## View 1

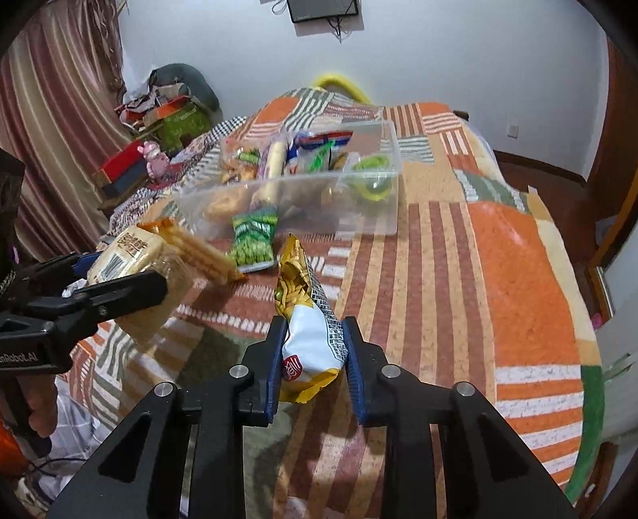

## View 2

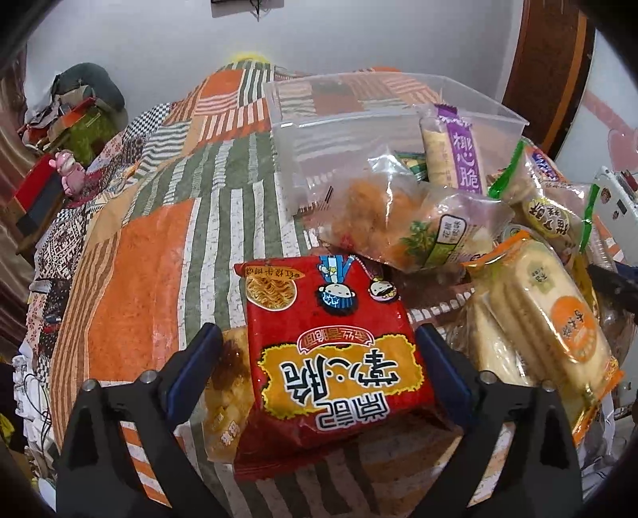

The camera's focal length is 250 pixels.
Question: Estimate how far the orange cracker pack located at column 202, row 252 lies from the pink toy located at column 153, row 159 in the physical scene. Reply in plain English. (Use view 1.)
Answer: I get 111cm.

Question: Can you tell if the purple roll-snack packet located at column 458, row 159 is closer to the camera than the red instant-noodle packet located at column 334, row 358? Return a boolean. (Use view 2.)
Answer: False

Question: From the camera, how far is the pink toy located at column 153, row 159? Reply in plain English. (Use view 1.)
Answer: 91cm or so.

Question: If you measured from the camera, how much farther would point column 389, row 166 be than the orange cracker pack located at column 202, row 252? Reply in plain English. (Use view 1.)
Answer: Close to 6cm.

